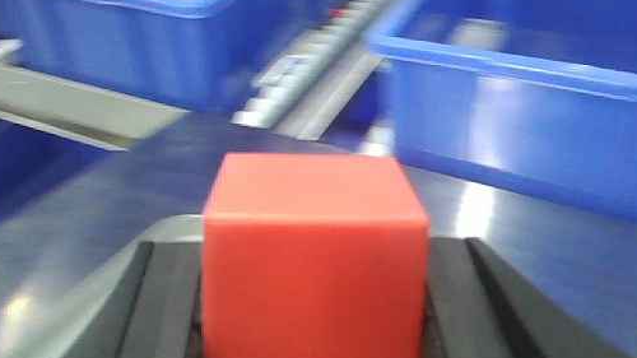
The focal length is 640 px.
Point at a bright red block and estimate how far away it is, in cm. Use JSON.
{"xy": [312, 284], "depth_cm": 9.7}
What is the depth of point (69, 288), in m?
0.473
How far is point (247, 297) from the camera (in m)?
0.097
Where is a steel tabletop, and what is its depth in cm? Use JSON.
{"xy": [92, 208], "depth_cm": 57.0}
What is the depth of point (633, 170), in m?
0.560
